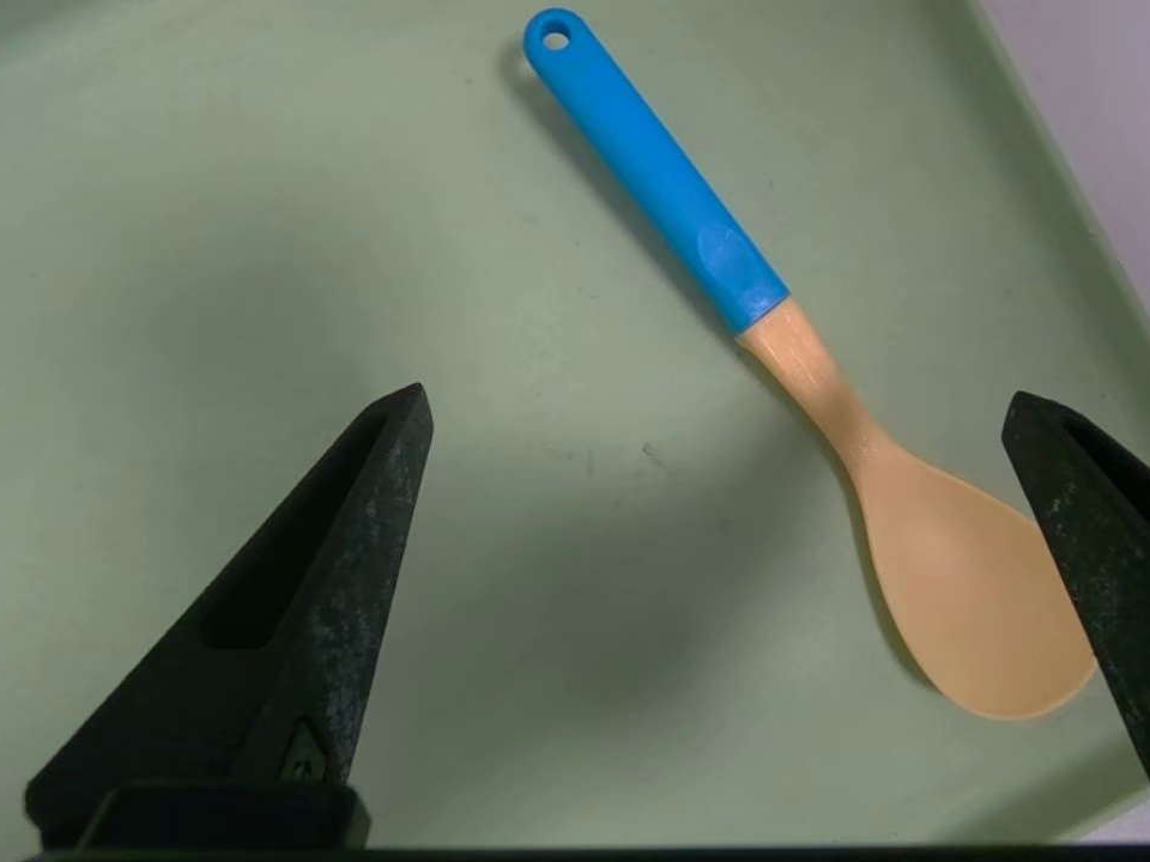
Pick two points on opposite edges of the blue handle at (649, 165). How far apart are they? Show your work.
Actual size ≈ 1.4 cm
Endpoints: (624, 184), (677, 145)
Size in the image = √((677 - 624)² + (184 - 145)²) = 66 px
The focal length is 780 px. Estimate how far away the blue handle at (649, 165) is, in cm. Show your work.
Depth = focal length × actual size / size in the image = 780 × 1.4 / 66 = 16.5 cm
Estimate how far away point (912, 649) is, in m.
0.169
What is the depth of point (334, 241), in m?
0.174
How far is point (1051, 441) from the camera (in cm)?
10.8
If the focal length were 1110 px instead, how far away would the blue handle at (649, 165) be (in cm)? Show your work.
Depth = focal length × actual size / size in the image = 1110 × 1.4 / 66 = 23.5 cm
